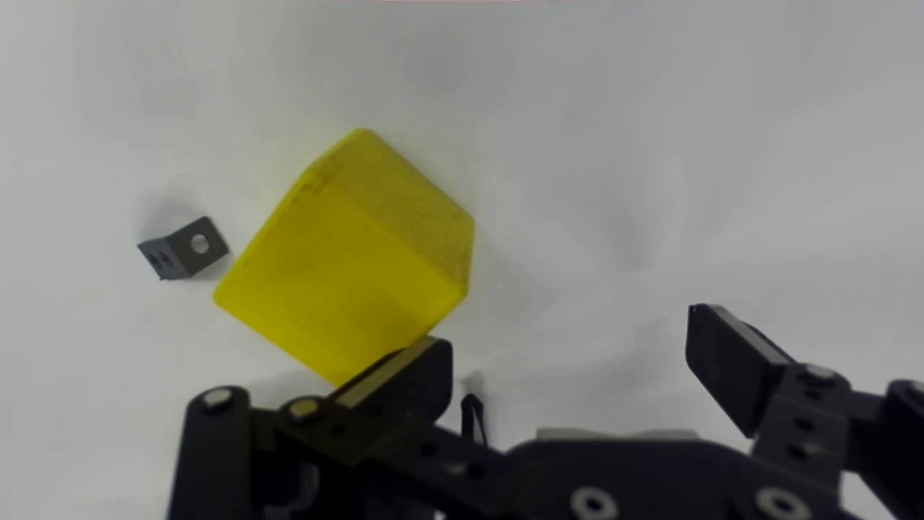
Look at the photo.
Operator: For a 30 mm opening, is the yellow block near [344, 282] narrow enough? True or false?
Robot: false
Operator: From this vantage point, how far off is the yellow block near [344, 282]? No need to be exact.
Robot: 13 cm
